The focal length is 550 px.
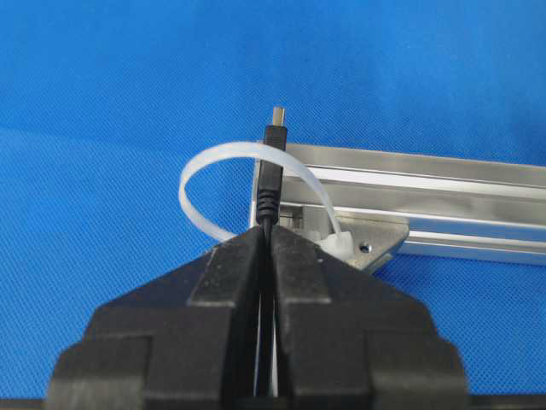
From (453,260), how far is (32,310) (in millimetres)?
161

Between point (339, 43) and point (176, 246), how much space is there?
0.14 meters

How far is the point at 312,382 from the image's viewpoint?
78 millimetres

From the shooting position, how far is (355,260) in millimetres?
189

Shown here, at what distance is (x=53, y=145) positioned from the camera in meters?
0.24

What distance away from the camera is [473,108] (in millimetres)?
269

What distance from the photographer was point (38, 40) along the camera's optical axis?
10.73 inches

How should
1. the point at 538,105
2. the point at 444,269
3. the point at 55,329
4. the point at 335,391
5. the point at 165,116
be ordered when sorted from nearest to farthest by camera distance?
the point at 335,391 → the point at 55,329 → the point at 444,269 → the point at 165,116 → the point at 538,105

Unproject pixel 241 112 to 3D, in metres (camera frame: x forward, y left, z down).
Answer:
(0.257, 0.013, -0.046)

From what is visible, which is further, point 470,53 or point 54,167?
point 470,53

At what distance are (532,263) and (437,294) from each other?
4.2 cm

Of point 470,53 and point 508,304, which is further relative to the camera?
point 470,53

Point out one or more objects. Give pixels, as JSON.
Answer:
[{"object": "wire", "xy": [271, 183]}]

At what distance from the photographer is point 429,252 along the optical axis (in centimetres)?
21.6

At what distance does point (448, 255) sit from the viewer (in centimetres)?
21.8

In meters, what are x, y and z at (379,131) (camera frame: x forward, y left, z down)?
(0.257, -0.051, -0.038)

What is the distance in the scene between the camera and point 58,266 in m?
0.21
